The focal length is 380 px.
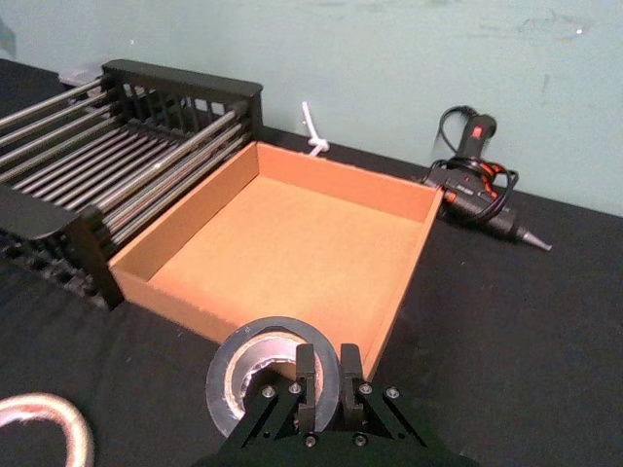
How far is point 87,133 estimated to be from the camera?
448 millimetres

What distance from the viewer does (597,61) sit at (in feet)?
1.069

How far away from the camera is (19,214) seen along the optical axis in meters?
0.241

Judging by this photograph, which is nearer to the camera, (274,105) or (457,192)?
(457,192)

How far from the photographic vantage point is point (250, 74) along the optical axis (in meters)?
0.492

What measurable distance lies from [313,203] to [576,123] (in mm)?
262

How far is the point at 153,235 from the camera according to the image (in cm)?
30.5

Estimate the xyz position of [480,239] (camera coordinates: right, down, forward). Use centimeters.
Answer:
(15.3, 0.1, 35.0)

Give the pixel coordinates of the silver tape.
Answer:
[254,362]

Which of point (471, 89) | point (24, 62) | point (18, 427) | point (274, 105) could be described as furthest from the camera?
point (24, 62)

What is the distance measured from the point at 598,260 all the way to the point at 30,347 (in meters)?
0.456

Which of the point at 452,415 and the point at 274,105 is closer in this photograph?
the point at 452,415

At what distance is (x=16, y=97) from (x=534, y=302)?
76.4cm

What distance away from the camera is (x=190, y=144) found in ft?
1.077

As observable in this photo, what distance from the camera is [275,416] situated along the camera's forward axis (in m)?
0.144

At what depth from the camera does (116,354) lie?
26.4cm

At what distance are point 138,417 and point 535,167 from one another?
1.387ft

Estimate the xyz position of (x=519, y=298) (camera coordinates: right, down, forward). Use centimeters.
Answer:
(16.2, 4.6, 29.9)
